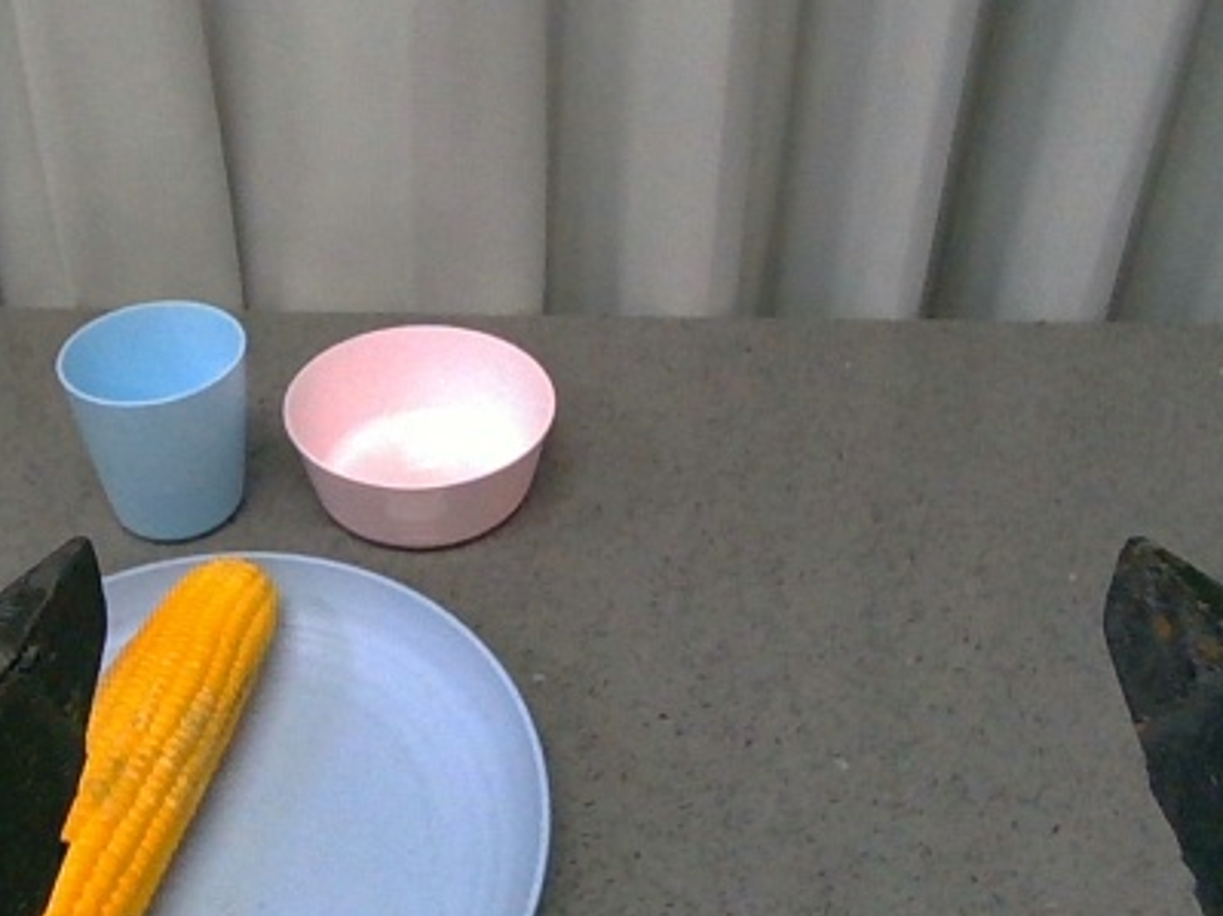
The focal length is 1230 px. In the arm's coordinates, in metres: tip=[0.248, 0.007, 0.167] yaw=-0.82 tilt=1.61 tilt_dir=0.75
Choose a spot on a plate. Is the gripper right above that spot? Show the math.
Plate: at (363, 862)
Where the gripper would land: below the picture
Gap right in the picture ≈ -0.054 m
Gap up in the picture ≈ 0.181 m
Picture right, in the arm's axes = (cos(yaw), sin(yaw)) = (cos(-0.82), sin(-0.82)) = (0.682, -0.731)
Picture up, in the arm's axes = (-sin(yaw), cos(yaw)) = (0.731, 0.682)
Move = gap right * picture right + gap up * picture up = -0.054 * (0.682, -0.731) + 0.181 * (0.731, 0.682) = (0.095, 0.163) m
Target = tip + move = (0.248, 0.007) + (0.095, 0.163) = (0.343, 0.170) m
Length of the move = sqrt(0.095^2 + 0.163^2) = 0.189 m
Lined up (within 0.02 m)? 0.189 >= 0.02, so no
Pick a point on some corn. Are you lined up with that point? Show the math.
Corn: at (170, 696)
Where the gripper would land: below the picture
Gap right in the picture ≈ -0.116 m
Gap up in the picture ≈ 0.212 m
Picture right, in the arm's axes = (cos(yaw), sin(yaw)) = (cos(-0.82), sin(-0.82)) = (0.682, -0.731)
Picture up, in the arm's axes = (-sin(yaw), cos(yaw)) = (0.731, 0.682)
Move = gap right * picture right + gap up * picture up = -0.116 * (0.682, -0.731) + 0.212 * (0.731, 0.682) = (0.076, 0.229) m
Target = tip + move = (0.248, 0.007) + (0.076, 0.229) = (0.324, 0.236) m
Length of the move = sqrt(0.076^2 + 0.229^2) = 0.241 m
Lined up (within 0.02 m)? 0.241 >= 0.02, so no
